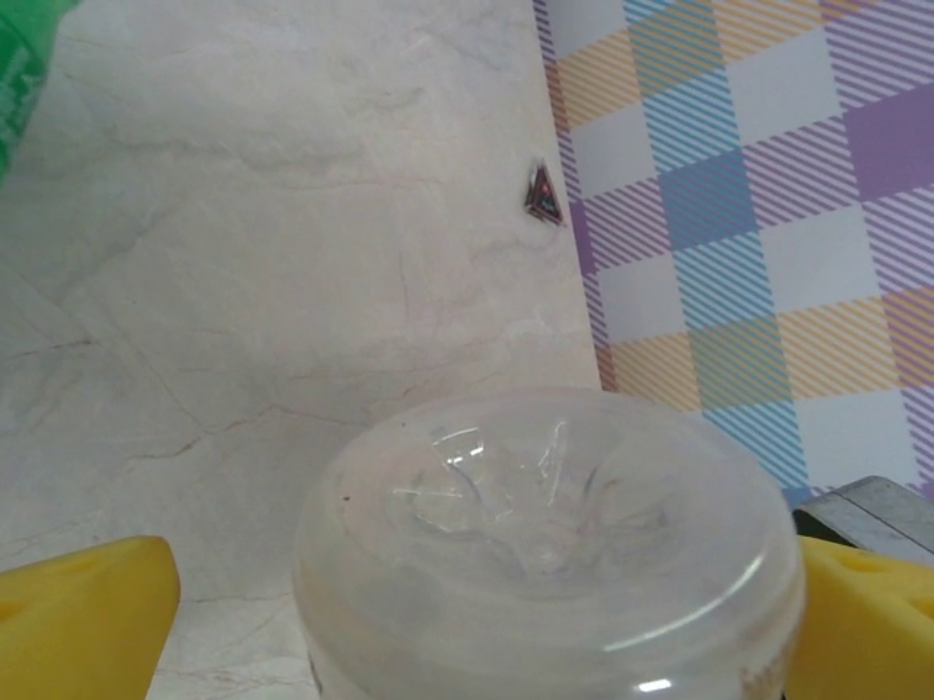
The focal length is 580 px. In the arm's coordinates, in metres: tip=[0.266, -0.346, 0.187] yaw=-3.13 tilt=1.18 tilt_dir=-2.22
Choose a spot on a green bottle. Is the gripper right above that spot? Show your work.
Green bottle: at (40, 25)
Spot straight below the gripper: (29, 570)
Gap right in the picture: about -0.050 m
Gap up in the picture: about 0.150 m
Picture right, in the arm's axes = (cos(yaw), sin(yaw)) = (cos(-3.13), sin(-3.13)) = (-1.000, -0.012)
Picture up, in the arm's axes = (-sin(yaw), cos(yaw)) = (0.012, -1.000)
Move = gap right * picture right + gap up * picture up = -0.050 * (-1.000, -0.012) + 0.150 * (0.012, -1.000) = (0.052, -0.149) m
Target = tip + move = (0.266, -0.346) + (0.052, -0.149) = (0.318, -0.495) m
Length of the move = sqrt(0.052^2 + (-0.149)^2) = 0.158 m
Lined up (within 0.02 m)? 0.158 >= 0.02, so no
